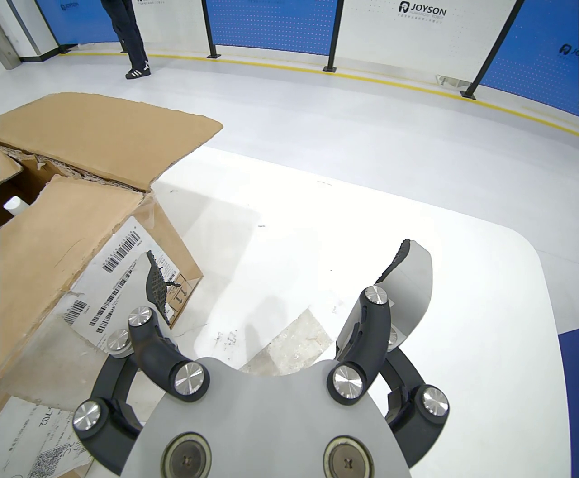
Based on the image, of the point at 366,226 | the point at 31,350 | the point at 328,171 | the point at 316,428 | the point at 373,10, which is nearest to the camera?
the point at 316,428

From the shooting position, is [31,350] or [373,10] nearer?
[31,350]

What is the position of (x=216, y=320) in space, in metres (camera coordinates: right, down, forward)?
(-0.067, 0.102, 0.264)

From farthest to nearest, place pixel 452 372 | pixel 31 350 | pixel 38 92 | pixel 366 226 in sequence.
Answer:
pixel 38 92
pixel 366 226
pixel 452 372
pixel 31 350

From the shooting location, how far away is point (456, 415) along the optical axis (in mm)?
205

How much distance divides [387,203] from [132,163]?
0.360m

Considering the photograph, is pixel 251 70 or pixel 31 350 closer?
pixel 31 350

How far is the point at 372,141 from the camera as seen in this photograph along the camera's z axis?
4.903 ft

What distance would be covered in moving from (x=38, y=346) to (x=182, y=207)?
265 mm

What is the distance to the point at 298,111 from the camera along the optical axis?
1715mm

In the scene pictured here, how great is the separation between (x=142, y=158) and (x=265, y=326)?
0.701 ft

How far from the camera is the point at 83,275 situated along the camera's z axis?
0.137 meters

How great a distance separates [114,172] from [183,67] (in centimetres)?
281.0

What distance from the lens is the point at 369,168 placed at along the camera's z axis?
52.95 inches

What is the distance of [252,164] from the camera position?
415 mm

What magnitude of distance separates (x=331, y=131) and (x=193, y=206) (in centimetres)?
150.8

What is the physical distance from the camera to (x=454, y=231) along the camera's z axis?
327mm

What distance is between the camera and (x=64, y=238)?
0.479 ft

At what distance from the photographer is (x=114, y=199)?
0.159 metres

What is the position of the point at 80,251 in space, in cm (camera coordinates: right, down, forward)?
(-12.3, 1.0, 14.0)

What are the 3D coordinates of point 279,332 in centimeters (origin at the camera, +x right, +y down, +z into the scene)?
(0.7, 11.4, 25.5)

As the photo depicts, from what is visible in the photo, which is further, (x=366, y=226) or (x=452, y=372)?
(x=366, y=226)

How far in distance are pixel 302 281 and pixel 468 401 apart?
0.225 m
